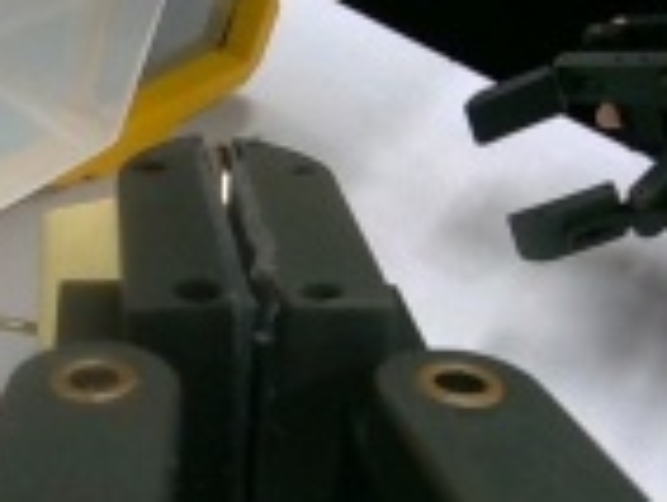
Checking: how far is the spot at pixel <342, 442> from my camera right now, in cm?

The spot at pixel <342, 442> sits about 9.3 centimetres away.

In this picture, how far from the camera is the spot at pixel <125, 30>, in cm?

The camera is 21.1 centimetres from the spot at pixel <125, 30>.

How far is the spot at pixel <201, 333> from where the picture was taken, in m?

The depth is 0.089 metres.

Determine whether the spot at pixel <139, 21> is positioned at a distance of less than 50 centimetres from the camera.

yes

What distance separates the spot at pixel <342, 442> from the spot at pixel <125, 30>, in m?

~0.141 metres

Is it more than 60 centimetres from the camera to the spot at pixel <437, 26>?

yes

